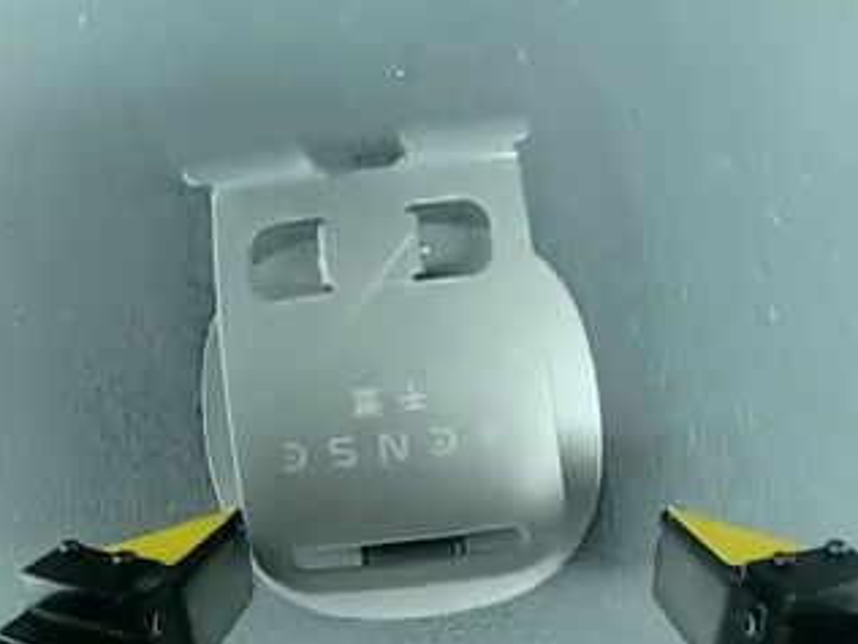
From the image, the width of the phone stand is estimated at 8.5 cm.
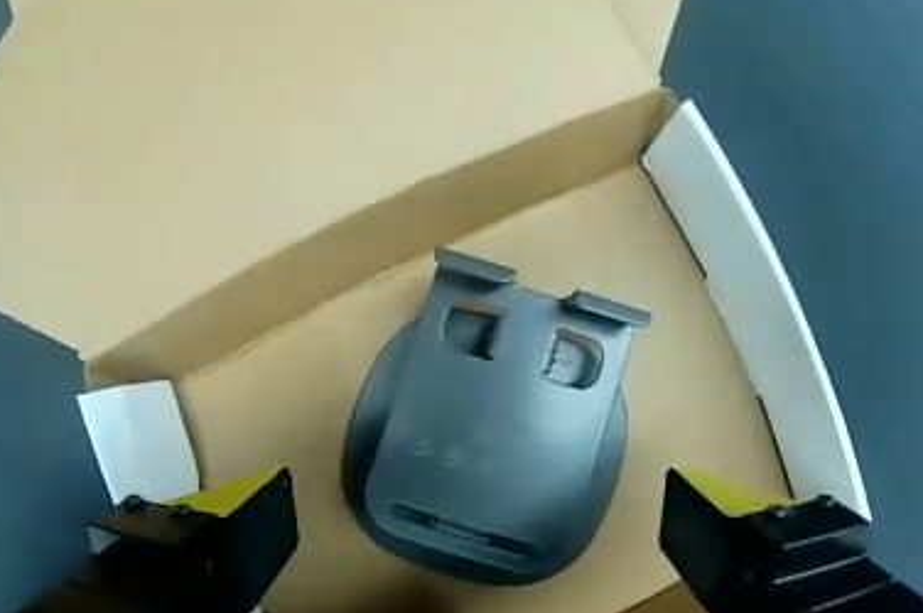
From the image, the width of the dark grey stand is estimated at 8.4 cm.
